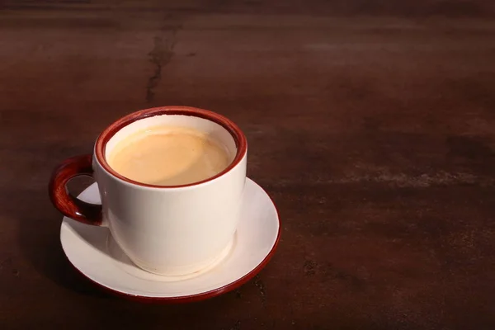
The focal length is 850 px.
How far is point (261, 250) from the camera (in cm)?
46.8
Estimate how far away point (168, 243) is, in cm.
44.0
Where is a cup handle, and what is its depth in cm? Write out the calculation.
Position in the image: (66, 196)
Edge pixels: (64, 160), (83, 223)
Apparent span = sqrt((83 - 64)**2 + (223 - 160)**2) = 66 px
True span ~ 3.5 cm
Depth = focal length * true span / apparent span = 850 * 3.5 / 66 = 45.1 cm
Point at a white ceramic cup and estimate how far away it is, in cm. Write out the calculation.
Position in the image: (161, 209)
Edge pixels: (49, 187), (240, 205)
Apparent span = sqrt((240 - 49)**2 + (205 - 187)**2) = 192 px
True span ~ 10.1 cm
Depth = focal length * true span / apparent span = 850 * 10.1 / 192 = 44.7 cm
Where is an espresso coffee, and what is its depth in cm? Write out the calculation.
Position in the image: (168, 156)
Edge pixels: (107, 156), (229, 156)
Apparent span = 229 - 107 = 122 px
True span ~ 6.8 cm
Depth = focal length * true span / apparent span = 850 * 6.8 / 122 = 47.4 cm
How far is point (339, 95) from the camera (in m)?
0.66
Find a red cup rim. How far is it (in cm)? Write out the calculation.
Position in the image: (171, 112)
Edge pixels: (96, 142), (243, 135)
Apparent span = sqrt((243 - 96)**2 + (142 - 135)**2) = 147 px
True span ~ 8.1 cm
Depth = focal length * true span / apparent span = 850 * 8.1 / 147 = 46.8 cm
